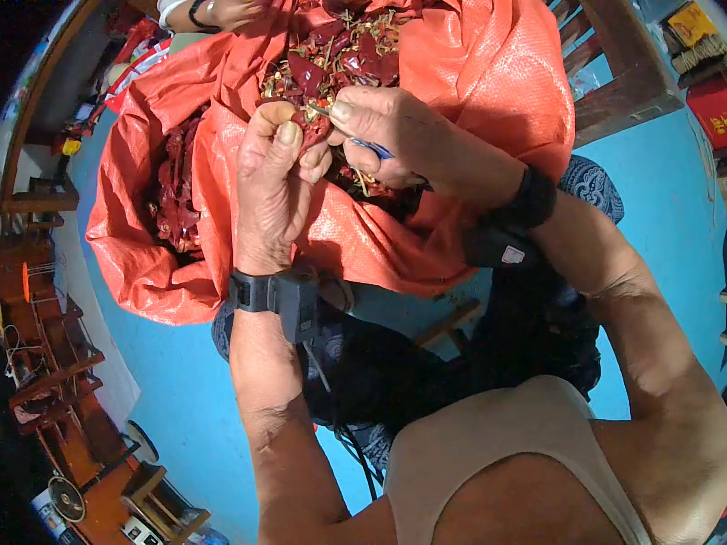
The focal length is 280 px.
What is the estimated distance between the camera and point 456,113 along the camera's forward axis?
7.99 inches

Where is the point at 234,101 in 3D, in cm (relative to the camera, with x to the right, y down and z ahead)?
(-17.9, -22.7, 29.3)

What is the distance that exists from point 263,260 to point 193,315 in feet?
0.651

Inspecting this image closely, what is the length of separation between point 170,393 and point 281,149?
0.417m

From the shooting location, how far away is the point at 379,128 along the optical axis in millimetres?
159

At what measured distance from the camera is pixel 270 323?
0.253 metres

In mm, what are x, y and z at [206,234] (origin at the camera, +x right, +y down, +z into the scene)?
(-209, -50, 326)

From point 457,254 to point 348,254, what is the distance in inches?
4.50

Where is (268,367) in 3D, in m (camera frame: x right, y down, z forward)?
(-0.095, 0.092, 0.255)

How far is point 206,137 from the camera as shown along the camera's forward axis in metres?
0.326

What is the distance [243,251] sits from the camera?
0.220 meters

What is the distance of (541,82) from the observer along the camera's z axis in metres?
0.151

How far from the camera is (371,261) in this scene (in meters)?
0.283

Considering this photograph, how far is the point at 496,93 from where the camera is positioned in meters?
0.177

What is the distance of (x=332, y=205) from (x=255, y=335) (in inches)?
5.96

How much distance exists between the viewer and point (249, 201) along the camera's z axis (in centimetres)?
19.2
